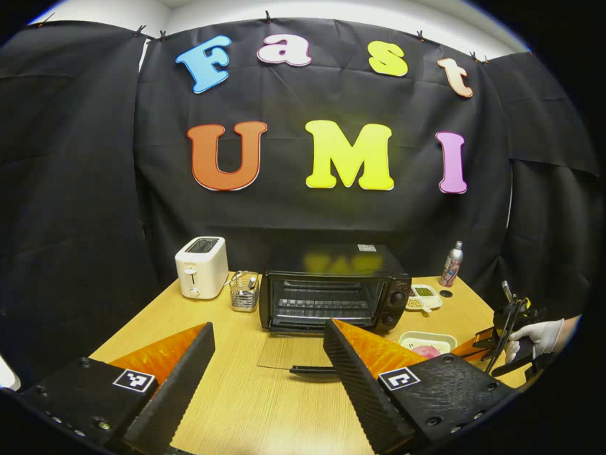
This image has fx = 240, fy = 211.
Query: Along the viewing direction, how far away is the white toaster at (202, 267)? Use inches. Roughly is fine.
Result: 22
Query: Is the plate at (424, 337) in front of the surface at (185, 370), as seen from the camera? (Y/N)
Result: N
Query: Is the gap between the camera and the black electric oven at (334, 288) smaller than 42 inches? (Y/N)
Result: Y
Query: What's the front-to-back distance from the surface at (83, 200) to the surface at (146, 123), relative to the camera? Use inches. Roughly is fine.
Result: 7
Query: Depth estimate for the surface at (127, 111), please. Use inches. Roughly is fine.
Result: 22
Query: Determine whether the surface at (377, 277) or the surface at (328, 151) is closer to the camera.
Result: surface at (377, 277)
